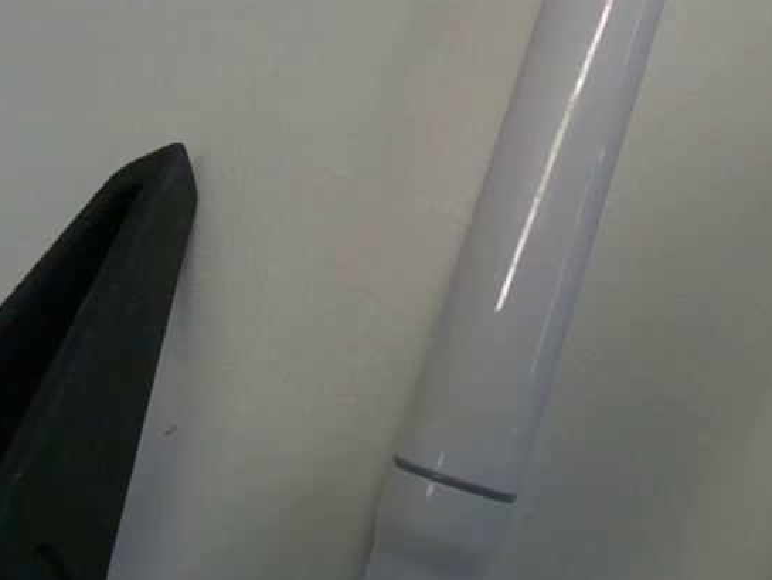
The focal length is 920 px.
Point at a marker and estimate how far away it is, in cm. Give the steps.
Pixel: (506, 316)
Edges: (481, 190), (596, 225)
Span in pixels = sqrt((596 - 481)^2 + (225 - 190)^2) = 120 px
Actual span ≈ 1.7 cm
Depth = focal length * actual span / span in pixels = 920 * 1.7 / 120 = 13.0 cm
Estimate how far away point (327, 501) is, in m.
0.12
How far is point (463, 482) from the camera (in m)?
0.12
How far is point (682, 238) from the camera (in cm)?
13.1
